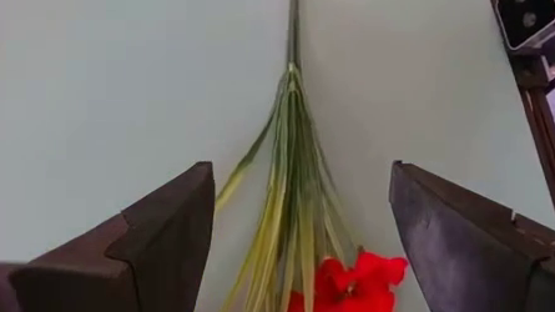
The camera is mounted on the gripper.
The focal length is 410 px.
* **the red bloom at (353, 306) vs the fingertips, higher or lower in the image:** lower
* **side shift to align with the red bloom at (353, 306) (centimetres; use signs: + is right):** 2.8
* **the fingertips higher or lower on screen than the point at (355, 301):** higher
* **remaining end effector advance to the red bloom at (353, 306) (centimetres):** 4.4
